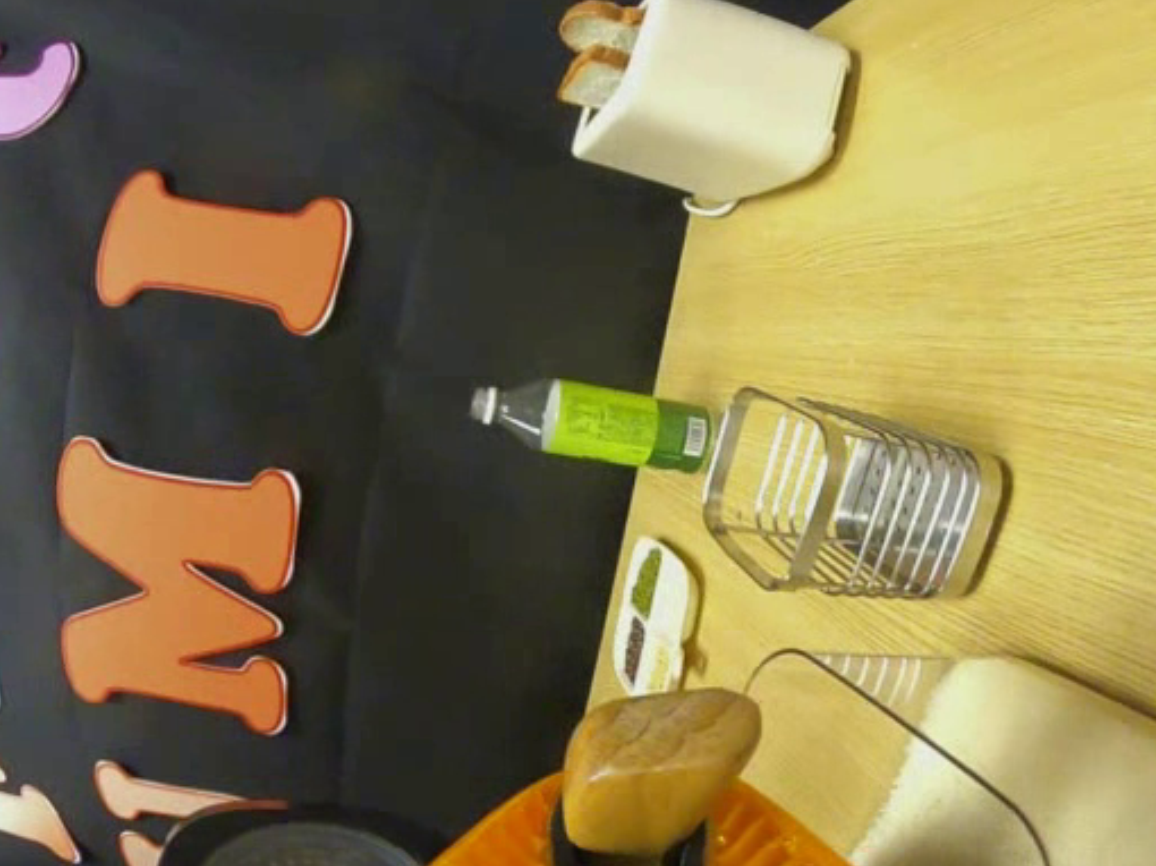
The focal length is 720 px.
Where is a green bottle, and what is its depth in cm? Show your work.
Position in the image: (588, 422)
Opposite edges: (472, 400), (710, 444)
Apparent span = √((710 − 472)² + (444 − 400)²) = 242 px
Physical span ≈ 18.6 cm
Distance = focal length × physical span / apparent span = 720 × 18.6 / 242 = 55.3 cm
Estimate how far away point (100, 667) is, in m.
0.699
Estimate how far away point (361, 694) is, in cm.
79.7
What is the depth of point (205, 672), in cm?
73.8
